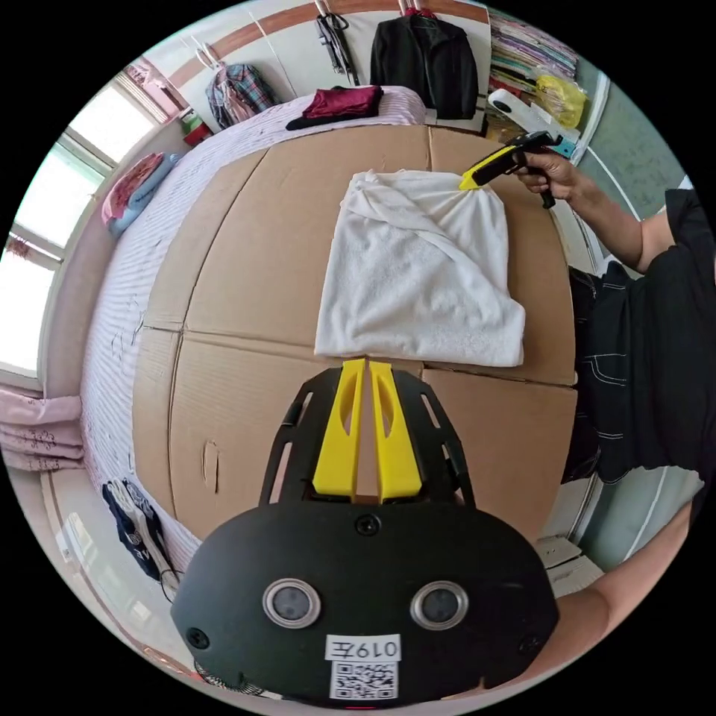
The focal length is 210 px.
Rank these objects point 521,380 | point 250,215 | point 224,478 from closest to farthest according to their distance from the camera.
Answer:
point 521,380, point 224,478, point 250,215

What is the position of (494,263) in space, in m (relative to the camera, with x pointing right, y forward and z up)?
(0.231, 0.293, 0.169)

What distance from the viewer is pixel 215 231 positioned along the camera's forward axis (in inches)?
18.07

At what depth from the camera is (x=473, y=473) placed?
0.261 meters

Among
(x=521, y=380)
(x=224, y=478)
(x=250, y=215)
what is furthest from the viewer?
(x=250, y=215)

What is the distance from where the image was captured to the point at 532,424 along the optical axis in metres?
0.252

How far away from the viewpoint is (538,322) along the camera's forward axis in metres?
0.269

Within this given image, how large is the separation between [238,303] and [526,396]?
563mm

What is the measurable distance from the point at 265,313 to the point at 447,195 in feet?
1.404

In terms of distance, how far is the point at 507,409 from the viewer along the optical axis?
0.265 meters

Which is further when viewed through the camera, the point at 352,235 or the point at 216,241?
the point at 216,241

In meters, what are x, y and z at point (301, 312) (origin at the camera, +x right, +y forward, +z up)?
(-0.104, 0.358, 0.089)

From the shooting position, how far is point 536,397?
257 mm

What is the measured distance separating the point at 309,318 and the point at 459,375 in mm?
261

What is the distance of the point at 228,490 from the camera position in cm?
35.0

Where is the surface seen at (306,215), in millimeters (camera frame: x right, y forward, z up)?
(-120, 391, 326)

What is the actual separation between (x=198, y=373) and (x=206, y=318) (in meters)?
0.129

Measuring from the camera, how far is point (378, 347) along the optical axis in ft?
1.005

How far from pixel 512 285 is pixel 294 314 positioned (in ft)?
1.255

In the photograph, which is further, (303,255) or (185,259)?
(185,259)

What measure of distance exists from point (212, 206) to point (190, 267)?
0.264 m

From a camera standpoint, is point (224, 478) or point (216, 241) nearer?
point (224, 478)

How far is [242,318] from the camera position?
388 millimetres
